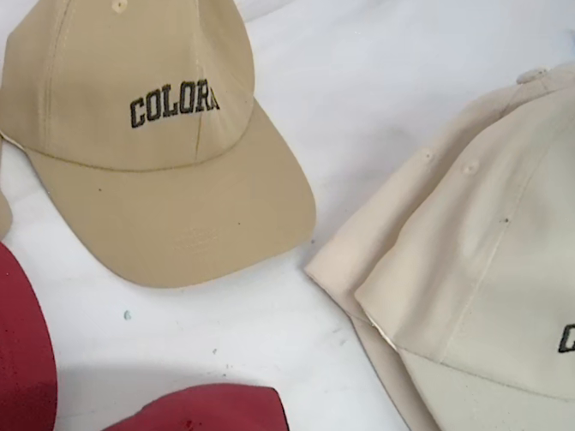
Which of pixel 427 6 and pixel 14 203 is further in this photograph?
pixel 427 6

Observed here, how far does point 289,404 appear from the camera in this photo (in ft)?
1.016

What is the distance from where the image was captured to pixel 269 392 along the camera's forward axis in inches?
11.38

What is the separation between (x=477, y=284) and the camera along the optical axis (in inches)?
12.49

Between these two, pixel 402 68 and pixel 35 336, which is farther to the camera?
pixel 402 68

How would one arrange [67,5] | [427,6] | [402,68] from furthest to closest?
[427,6] > [402,68] > [67,5]

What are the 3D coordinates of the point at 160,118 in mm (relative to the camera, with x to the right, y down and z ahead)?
(-75, -53, 338)

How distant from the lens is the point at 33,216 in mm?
318

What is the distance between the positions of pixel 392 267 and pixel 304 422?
0.092 m

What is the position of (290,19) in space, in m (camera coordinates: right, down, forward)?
(-0.004, -0.155, 0.538)

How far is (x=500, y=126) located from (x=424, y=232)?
0.207 feet

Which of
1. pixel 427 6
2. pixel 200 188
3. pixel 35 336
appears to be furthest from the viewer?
pixel 427 6

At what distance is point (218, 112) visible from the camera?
0.370 m

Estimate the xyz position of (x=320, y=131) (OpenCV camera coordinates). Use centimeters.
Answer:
(1.9, -5.6, 46.0)

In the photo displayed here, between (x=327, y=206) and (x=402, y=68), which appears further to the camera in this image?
(x=402, y=68)

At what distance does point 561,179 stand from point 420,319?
0.295 ft

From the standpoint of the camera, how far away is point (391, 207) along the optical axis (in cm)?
36.1

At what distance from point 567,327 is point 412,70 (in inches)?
11.25

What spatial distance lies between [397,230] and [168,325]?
14.0 centimetres

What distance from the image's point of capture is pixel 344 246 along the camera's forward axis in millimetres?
358

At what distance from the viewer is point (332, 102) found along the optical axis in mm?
486

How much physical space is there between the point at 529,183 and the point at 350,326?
110 millimetres

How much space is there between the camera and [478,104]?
0.375m
